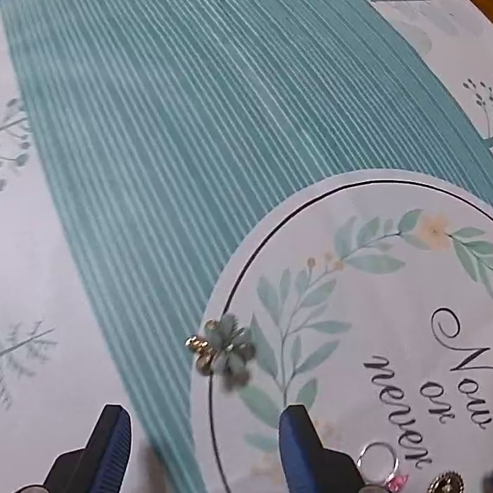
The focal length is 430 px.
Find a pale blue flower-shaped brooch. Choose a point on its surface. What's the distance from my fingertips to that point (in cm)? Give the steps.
Where the fingertips would meet: at (206, 413), depth ≈ 13.1 cm
Pale blue flower-shaped brooch: at (223, 347), depth ≈ 15.6 cm
Ahead = object depth − fingertip depth = 15.6 − 13.1 = 2.5 cm
Right of the fingertips ≈ 0.6 cm
Down from the fingertips ≈ -1.8 cm
Distance = √(ahead² + right² + down²) = √(2.5² + 0.6² + (-1.8)²) = 3.1 cm
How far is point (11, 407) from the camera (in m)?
0.144
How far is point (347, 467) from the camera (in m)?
0.088
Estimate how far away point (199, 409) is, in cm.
15.0
